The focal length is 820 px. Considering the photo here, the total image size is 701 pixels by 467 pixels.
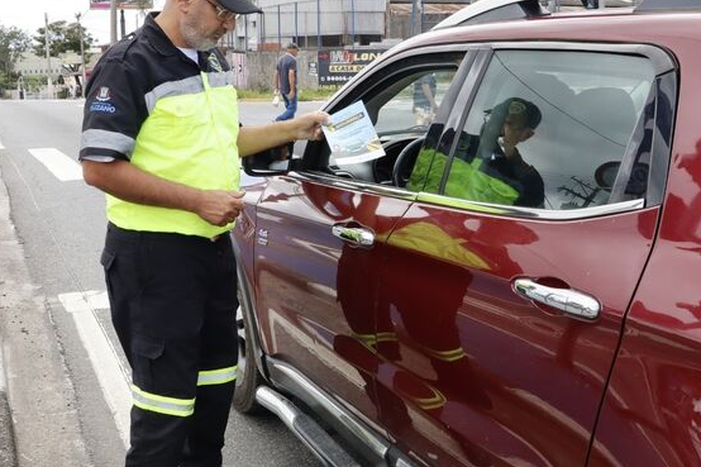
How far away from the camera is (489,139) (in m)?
2.40

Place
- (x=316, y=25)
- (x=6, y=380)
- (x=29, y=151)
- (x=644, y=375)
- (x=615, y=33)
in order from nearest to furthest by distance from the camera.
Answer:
(x=644, y=375) → (x=615, y=33) → (x=6, y=380) → (x=29, y=151) → (x=316, y=25)

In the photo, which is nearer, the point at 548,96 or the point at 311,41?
the point at 548,96

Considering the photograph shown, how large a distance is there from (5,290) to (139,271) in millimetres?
3924

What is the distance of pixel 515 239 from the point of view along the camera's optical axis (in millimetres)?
2014

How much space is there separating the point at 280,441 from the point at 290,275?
1.00 metres

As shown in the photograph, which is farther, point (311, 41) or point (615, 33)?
point (311, 41)

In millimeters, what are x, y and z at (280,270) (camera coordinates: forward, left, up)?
(3196, 273, -142)

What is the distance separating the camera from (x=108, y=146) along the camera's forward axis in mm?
2530

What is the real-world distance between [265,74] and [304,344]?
33.3 metres

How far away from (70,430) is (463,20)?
104 inches

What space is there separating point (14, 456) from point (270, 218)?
4.99 feet

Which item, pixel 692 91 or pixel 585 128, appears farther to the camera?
pixel 585 128

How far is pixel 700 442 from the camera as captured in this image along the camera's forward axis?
149 centimetres

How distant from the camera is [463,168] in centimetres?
243

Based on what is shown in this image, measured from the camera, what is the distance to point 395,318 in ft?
7.95

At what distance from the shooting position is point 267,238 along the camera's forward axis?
3.31 meters

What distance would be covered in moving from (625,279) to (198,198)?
1403 millimetres

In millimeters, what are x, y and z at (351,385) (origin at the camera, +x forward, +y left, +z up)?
(2771, -2, -509)

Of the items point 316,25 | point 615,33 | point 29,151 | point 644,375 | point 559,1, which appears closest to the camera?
point 644,375

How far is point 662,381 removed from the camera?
1.58 m

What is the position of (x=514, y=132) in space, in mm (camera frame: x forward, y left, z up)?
(2338, -469, 290)

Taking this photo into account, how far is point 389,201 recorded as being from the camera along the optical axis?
259 cm
